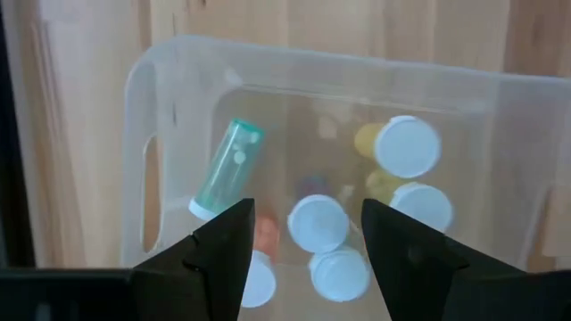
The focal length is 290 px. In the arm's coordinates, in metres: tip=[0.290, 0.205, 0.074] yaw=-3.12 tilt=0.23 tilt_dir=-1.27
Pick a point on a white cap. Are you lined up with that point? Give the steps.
White cap: pixel (407, 142)
Where the gripper would land: (312, 197)
Error right in the picture ≈ 0.041 m
Error up in the picture ≈ 0.026 m
Picture right, in the arm's axes = (cos(yaw), sin(yaw)) = (cos(-3.12), sin(-3.12)) = (-1.000, -0.022)
Picture up, in the arm's axes = (-sin(yaw), cos(yaw)) = (0.022, -1.000)
Move = error right × picture right + error up × picture up = 0.041 × (-1.000, -0.022) + 0.026 × (0.022, -1.000) = (-0.040, -0.027) m
Goal = tip + move = (0.290, 0.205) + (-0.040, -0.027) = (0.250, 0.178) m
Distance to move = √((-0.040)² + (-0.027)²) = 0.048 m
Lined up (within 0.02 m)? 0.048 ≥ 0.02, so no
